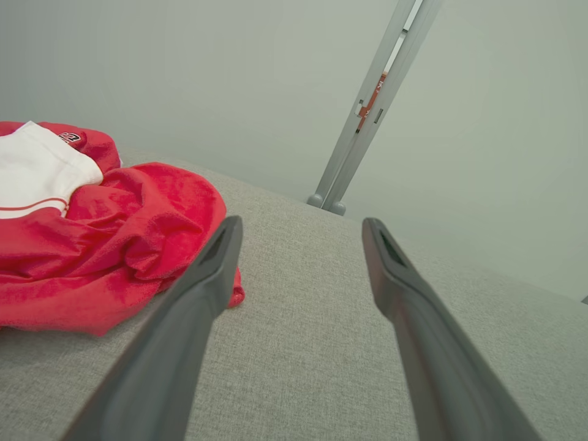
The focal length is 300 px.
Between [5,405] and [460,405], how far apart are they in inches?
9.13

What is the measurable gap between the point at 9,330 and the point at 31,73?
759mm

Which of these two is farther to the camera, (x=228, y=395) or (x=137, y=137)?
(x=137, y=137)

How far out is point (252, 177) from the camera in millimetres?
787

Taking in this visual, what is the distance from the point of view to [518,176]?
76.0 centimetres

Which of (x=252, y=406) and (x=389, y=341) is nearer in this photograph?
(x=252, y=406)

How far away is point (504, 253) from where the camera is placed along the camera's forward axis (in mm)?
892

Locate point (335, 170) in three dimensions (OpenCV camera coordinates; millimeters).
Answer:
(107, -131, 775)

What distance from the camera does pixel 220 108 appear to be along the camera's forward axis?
0.695 metres

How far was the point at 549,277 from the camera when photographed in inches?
36.70

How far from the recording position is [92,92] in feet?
2.229

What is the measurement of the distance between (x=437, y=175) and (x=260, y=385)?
2.358 feet

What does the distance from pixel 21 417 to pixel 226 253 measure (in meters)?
0.181

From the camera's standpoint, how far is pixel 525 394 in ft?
0.961

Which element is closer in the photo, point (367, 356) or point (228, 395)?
point (228, 395)

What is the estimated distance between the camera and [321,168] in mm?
772

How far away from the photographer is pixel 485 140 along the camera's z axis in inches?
28.18

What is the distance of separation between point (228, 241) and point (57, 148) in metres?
0.298

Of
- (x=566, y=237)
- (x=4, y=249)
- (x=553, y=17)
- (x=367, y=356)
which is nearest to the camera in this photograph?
(x=4, y=249)

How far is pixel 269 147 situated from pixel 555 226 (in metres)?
0.835

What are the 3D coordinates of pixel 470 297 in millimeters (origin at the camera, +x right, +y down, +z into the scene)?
(235, 104, 401)

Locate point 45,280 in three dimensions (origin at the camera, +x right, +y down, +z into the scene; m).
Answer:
(-0.165, 0.040, 0.193)

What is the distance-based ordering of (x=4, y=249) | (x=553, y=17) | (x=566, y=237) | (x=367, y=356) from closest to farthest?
(x=4, y=249) → (x=367, y=356) → (x=553, y=17) → (x=566, y=237)
